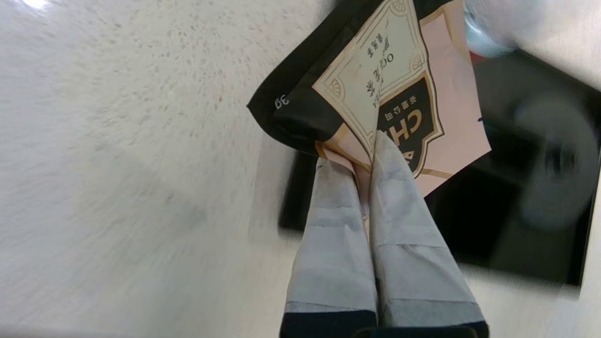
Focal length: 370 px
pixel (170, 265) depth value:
0.294 meters
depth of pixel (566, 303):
0.413 meters
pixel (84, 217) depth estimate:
0.278 meters
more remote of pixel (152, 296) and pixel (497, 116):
pixel (497, 116)
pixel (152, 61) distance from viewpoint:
0.290 meters
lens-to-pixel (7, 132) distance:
0.266 meters
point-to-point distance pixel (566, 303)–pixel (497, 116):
0.241 meters
